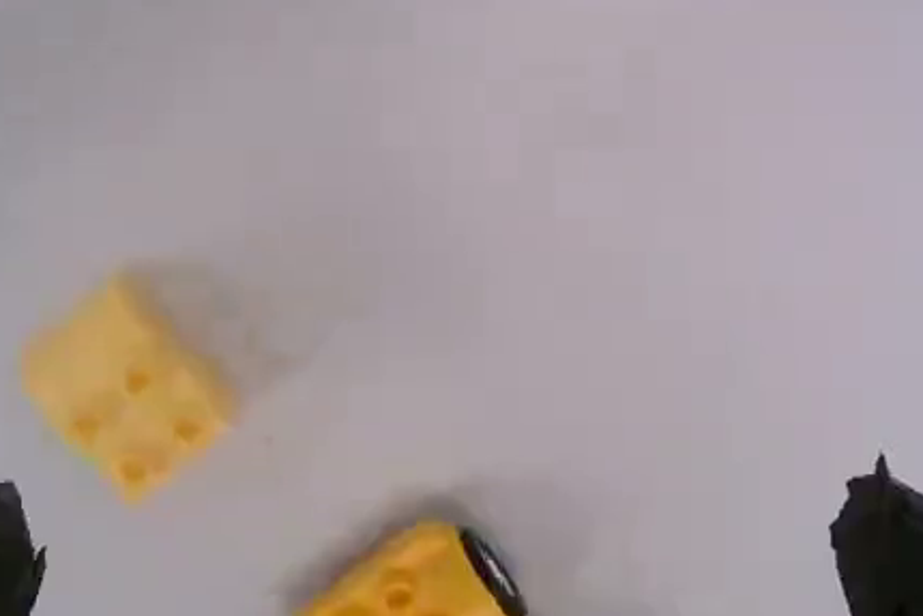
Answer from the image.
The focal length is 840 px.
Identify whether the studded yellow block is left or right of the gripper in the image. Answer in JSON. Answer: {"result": "left"}
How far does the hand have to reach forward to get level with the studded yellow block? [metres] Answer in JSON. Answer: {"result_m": 0.091}
